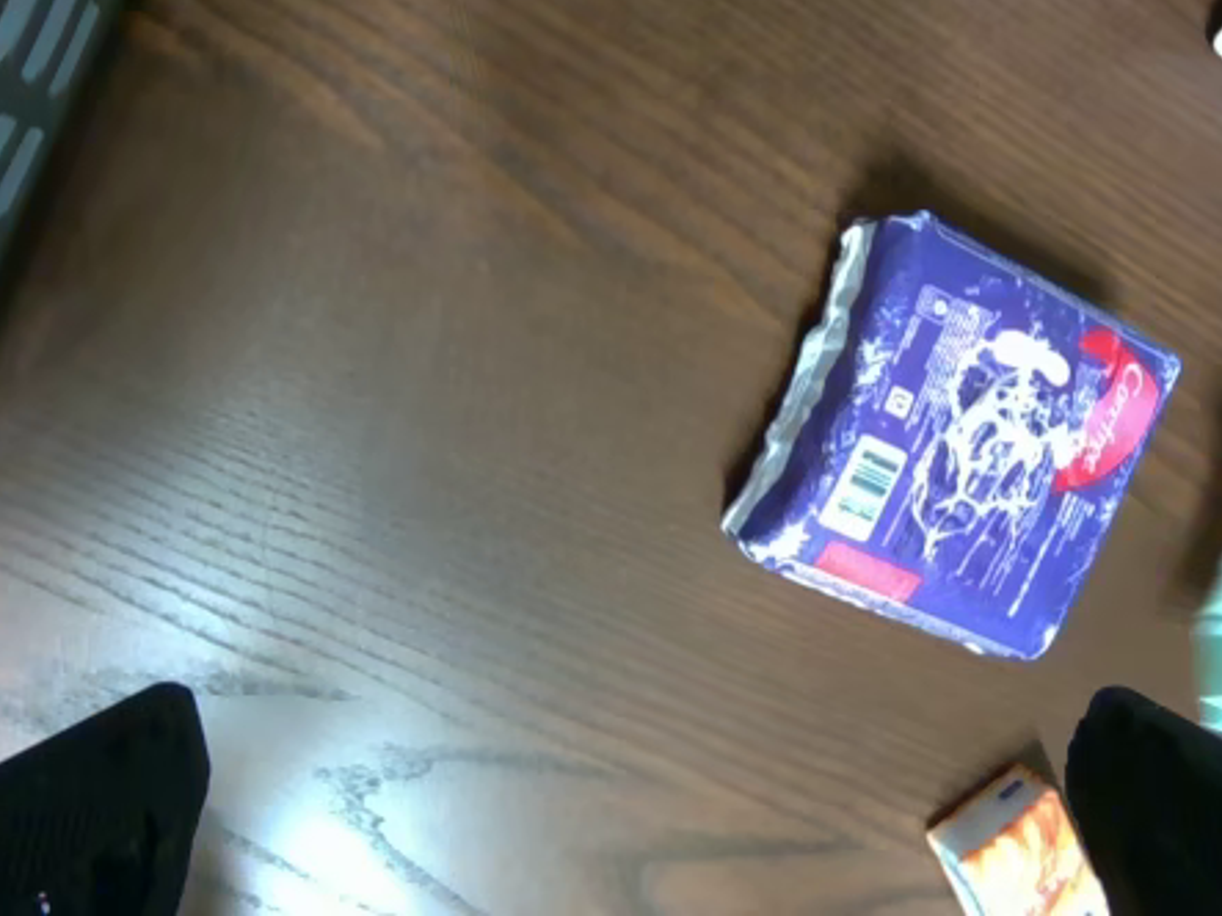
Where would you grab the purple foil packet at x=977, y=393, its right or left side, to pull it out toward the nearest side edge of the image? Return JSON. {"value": "right"}
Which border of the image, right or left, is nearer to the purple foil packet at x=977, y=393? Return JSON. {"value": "right"}
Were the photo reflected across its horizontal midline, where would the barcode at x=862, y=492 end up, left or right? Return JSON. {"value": "right"}
